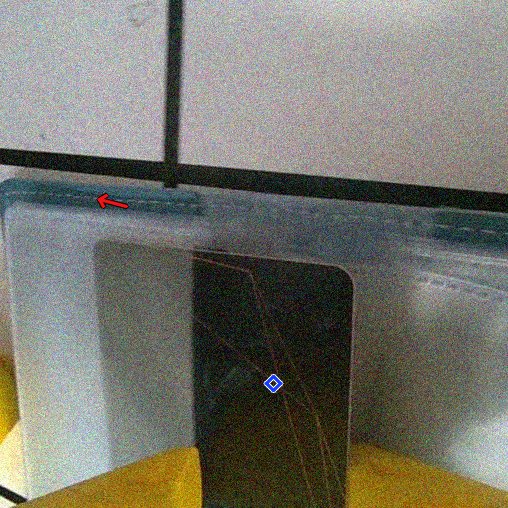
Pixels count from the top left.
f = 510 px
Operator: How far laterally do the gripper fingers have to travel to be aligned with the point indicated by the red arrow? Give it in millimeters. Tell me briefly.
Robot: 36 mm to the left, roughly.
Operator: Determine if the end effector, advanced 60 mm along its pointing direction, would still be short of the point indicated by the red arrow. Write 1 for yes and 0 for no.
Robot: 0
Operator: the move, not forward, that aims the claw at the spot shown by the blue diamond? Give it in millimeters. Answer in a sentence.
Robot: The move is 1 mm to the right and 21 mm up.
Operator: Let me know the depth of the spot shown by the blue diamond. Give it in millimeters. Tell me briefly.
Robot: Approximately 83 mm.
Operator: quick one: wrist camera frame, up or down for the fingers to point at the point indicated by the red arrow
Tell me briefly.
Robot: Up, as the camera sees it.
